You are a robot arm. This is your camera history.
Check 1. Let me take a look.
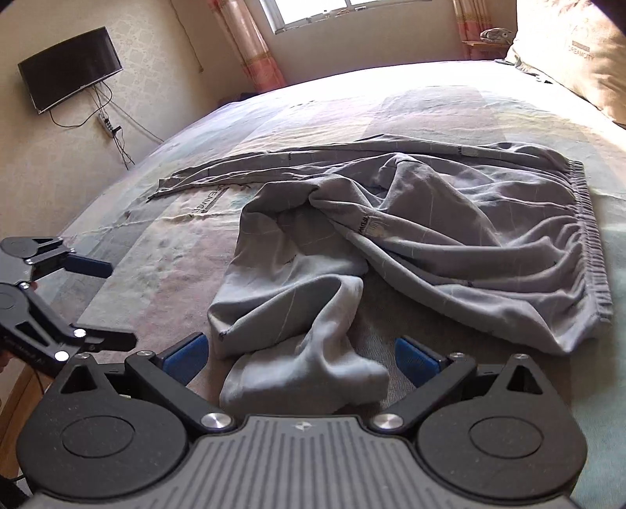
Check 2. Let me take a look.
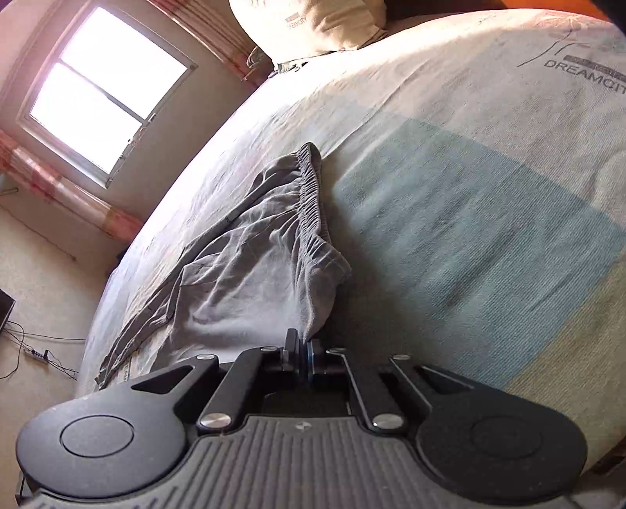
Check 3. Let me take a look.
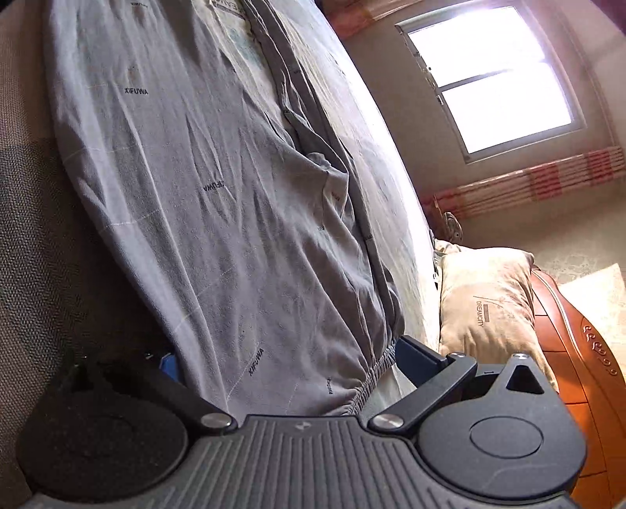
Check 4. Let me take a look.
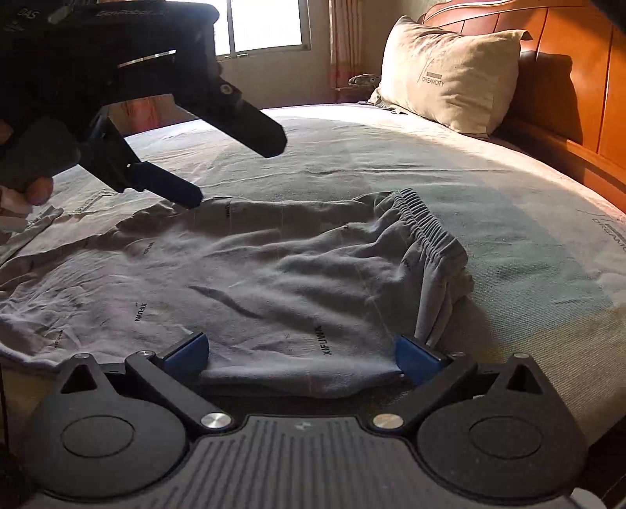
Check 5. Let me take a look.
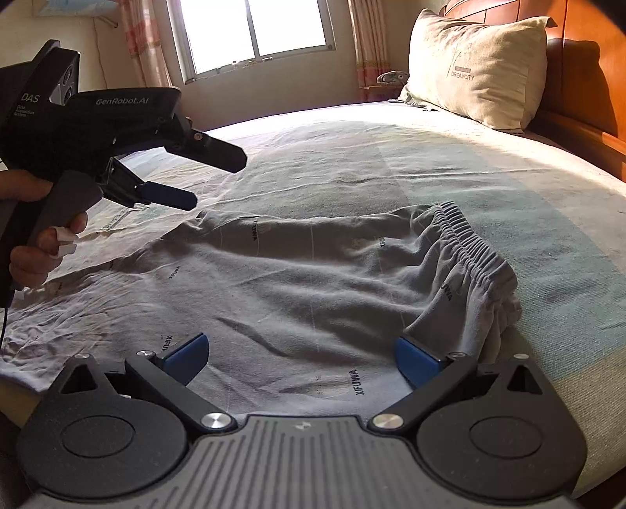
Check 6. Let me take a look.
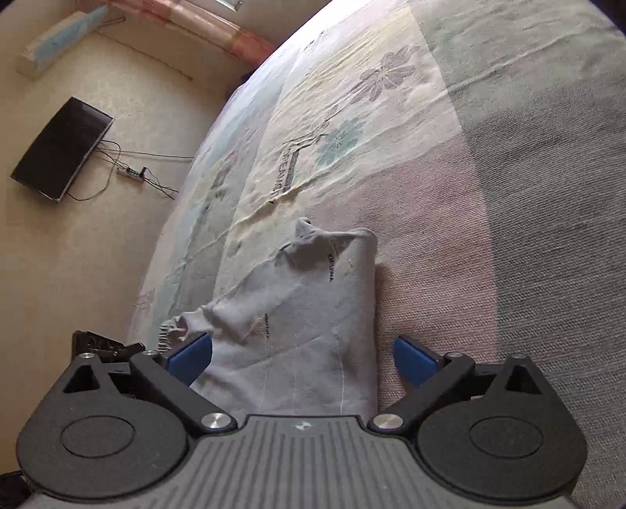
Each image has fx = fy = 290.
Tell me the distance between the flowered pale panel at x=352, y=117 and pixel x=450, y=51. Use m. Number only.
0.14
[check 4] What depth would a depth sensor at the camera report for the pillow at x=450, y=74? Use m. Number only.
0.58
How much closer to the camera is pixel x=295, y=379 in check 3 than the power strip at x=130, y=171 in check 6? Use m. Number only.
1.44
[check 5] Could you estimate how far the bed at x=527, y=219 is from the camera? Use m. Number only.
0.22
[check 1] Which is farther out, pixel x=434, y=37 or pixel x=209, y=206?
pixel x=434, y=37
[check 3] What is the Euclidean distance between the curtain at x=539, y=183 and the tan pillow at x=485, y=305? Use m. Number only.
1.94
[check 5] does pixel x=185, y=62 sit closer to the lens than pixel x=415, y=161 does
no
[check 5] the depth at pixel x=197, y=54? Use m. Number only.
2.10
